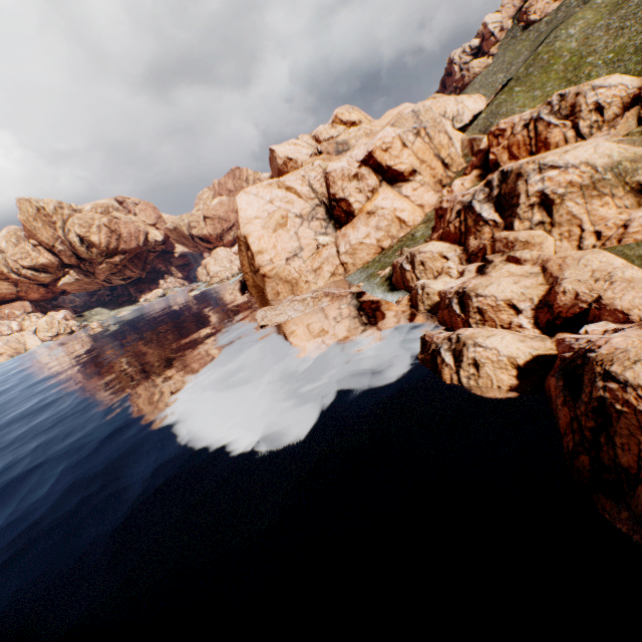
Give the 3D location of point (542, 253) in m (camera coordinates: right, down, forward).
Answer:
(15.08, -4.62, 21.89)

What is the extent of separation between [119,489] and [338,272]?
137ft

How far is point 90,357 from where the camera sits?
60188 millimetres

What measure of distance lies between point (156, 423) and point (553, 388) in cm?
2595

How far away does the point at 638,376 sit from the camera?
932 centimetres

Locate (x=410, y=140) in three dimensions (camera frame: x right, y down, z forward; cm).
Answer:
(1595, -3199, 5703)

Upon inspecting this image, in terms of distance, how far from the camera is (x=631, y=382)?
30.9ft

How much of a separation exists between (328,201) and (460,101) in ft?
145

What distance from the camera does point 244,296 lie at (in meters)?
68.6

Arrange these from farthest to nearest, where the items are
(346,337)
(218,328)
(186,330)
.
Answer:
(186,330)
(218,328)
(346,337)

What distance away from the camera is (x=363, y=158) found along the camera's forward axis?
190 feet

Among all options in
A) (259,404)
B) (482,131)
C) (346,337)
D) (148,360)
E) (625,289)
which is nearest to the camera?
(625,289)

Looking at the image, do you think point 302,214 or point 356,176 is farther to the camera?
point 302,214

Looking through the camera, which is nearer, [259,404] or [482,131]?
[259,404]

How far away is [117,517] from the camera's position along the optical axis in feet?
54.3

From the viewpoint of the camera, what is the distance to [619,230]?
21.0 metres

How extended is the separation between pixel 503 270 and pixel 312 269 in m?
35.7

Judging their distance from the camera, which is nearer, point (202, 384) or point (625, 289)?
point (625, 289)

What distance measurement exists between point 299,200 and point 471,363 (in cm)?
5284

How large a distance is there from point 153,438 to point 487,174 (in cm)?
5896

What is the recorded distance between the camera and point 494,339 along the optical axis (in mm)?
17062

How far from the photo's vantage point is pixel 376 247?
5094 cm

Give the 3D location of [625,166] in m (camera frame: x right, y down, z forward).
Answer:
(20.29, -10.33, 21.39)
